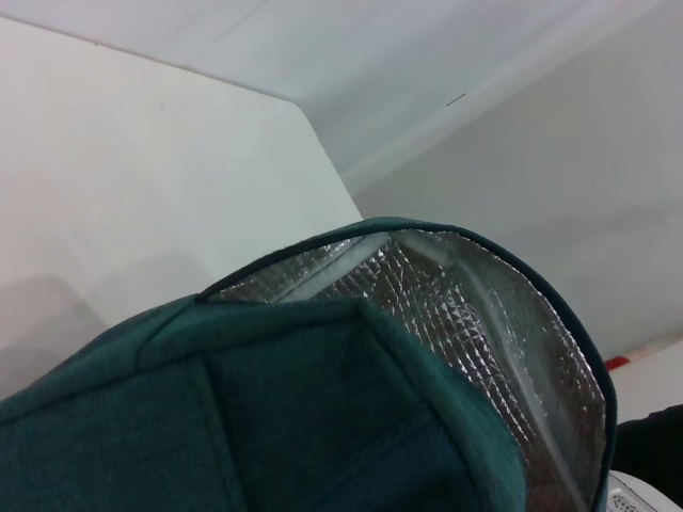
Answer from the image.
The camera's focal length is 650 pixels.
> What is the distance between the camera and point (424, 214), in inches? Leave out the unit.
57.7
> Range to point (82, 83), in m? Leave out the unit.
0.446
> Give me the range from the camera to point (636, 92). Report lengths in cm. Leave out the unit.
129.3
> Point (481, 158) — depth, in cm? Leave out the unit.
140.3
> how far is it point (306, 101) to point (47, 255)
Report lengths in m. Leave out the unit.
0.527
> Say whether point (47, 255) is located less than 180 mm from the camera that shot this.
no
